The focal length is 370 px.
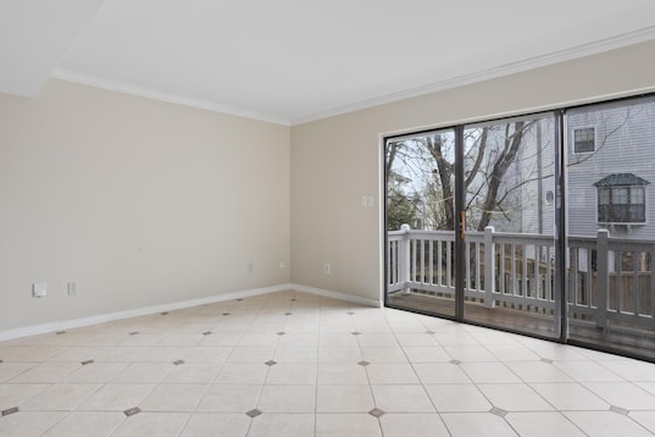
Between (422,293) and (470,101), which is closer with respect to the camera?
(470,101)

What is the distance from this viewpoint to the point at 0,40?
2521 millimetres

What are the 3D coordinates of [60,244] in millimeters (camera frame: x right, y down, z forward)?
(-2700, 264, 3756)

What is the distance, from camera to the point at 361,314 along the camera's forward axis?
437cm

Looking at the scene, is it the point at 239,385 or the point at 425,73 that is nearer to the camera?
the point at 239,385

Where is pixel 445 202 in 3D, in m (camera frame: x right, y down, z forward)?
(1.38, -0.19, 4.30)

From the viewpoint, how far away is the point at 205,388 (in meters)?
2.53

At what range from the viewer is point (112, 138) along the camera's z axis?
13.4 ft

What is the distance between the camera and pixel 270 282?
551cm

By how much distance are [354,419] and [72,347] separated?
2.65m

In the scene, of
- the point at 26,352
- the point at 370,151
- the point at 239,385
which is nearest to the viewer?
the point at 239,385

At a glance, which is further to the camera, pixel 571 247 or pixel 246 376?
pixel 571 247

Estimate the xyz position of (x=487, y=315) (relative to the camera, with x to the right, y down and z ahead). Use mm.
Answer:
(1770, 1072, 4090)

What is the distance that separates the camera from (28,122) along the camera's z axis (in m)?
3.57

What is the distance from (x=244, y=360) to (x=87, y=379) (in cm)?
110

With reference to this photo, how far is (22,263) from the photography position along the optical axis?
356 cm

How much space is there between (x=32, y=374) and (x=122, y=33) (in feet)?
8.80

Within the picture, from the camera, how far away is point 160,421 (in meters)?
2.13

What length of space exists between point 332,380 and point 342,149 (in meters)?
3.17

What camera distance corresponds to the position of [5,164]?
11.4 feet

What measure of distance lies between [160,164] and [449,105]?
11.1 ft

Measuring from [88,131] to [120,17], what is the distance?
1.66 metres

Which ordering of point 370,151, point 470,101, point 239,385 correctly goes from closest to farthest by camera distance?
point 239,385 < point 470,101 < point 370,151
